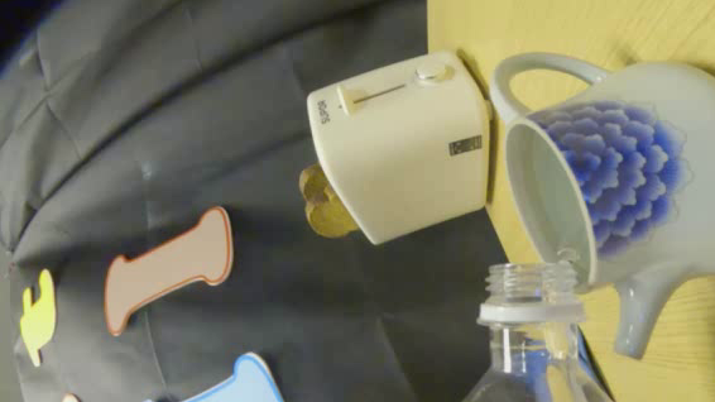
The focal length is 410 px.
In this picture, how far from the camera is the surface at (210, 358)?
The surface at (210, 358) lies at roughly 556 mm from the camera.
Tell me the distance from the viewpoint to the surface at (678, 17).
The estimated depth of the surface at (678, 17) from the camera is 100 mm.
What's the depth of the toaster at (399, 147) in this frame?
The range from the camera to the toaster at (399, 147) is 346 mm.
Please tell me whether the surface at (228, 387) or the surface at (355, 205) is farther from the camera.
Between the surface at (355, 205) and the surface at (228, 387), the one that lies farther from the camera is the surface at (228, 387).
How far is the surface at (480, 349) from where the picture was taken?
The distance between the lens and the surface at (480, 349) is 453 mm.
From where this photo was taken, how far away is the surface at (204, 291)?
From the lens, the surface at (204, 291) is about 613 mm away.
